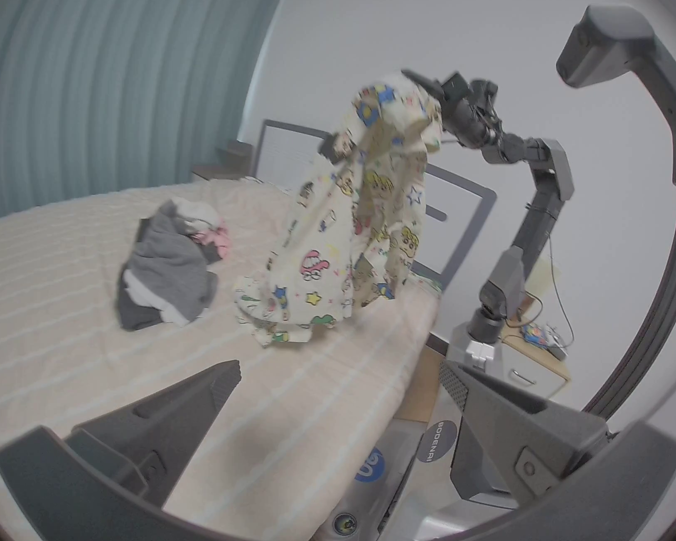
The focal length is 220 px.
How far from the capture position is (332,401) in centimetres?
37.6

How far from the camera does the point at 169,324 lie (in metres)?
0.381

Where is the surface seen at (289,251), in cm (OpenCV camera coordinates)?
(-7.3, -2.9, 32.1)

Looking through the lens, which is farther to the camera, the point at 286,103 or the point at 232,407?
the point at 286,103

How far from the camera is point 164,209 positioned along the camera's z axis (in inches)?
17.95

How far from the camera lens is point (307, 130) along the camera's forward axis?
1.111 metres

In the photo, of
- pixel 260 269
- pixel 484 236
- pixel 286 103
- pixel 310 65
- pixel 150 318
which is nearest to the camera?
pixel 150 318

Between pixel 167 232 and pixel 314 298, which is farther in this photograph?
pixel 167 232

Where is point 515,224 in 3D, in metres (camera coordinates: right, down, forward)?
(0.754, -0.184, 0.737)

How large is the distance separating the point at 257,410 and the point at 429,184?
101.6cm

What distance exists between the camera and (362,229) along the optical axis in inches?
13.92

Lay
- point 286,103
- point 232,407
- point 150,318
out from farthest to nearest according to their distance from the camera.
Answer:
point 286,103 > point 150,318 > point 232,407

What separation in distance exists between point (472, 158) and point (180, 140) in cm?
176.4

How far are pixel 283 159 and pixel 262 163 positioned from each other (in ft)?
0.688

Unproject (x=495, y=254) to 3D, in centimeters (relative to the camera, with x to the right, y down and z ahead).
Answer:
(69.3, -6.4, 81.6)

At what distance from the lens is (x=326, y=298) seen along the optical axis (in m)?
0.333

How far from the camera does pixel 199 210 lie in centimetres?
54.1

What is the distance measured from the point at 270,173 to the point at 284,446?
145.7 centimetres

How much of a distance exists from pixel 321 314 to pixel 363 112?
0.296 meters

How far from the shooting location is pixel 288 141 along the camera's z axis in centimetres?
120.0

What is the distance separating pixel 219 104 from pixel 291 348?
5.751 feet

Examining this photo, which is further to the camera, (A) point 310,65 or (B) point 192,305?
(A) point 310,65

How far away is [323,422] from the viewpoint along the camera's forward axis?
336 mm
